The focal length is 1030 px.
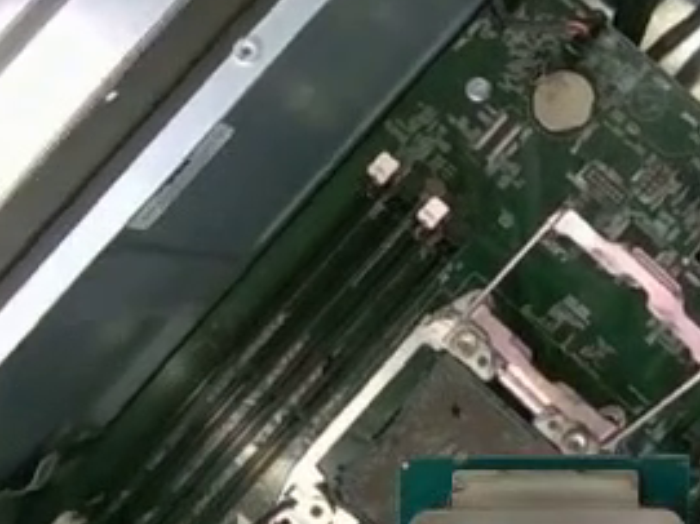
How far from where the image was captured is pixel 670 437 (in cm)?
31.4

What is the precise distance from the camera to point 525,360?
0.313 meters

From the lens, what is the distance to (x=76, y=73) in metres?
0.374

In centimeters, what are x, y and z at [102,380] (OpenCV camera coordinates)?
(-7.3, 3.5, 32.3)

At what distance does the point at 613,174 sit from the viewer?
322 millimetres

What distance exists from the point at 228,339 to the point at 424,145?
8.8 cm

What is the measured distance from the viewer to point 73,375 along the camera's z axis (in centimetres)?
28.9

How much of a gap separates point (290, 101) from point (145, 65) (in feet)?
0.220

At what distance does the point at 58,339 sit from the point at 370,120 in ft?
0.405

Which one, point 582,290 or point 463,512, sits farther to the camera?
point 582,290

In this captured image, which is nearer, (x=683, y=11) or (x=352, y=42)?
(x=352, y=42)

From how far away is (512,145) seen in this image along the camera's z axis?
12.86 inches

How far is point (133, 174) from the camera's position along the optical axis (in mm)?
189

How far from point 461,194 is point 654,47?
0.272ft

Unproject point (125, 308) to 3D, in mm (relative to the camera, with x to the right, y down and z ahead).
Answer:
(-57, 12, 274)

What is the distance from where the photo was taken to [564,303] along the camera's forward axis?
0.323m

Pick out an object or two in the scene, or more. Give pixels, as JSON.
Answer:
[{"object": "cpu cover", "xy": [639, 274]}]

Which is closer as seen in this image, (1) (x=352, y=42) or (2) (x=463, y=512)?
(2) (x=463, y=512)
